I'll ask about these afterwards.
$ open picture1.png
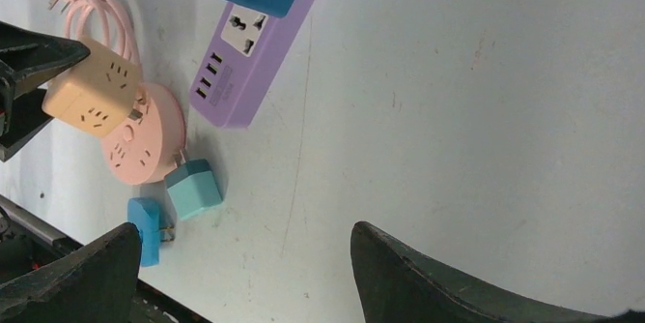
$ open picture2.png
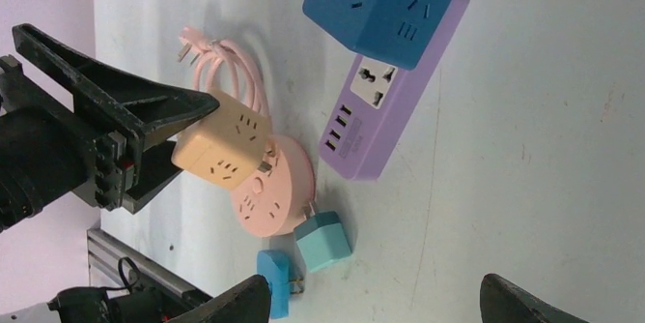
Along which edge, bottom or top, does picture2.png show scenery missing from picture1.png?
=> top
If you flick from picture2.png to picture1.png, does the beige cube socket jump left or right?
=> left
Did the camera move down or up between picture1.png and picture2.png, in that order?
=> up
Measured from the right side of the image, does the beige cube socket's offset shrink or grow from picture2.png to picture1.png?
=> grow
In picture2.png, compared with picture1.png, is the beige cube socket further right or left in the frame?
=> right
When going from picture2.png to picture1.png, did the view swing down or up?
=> down
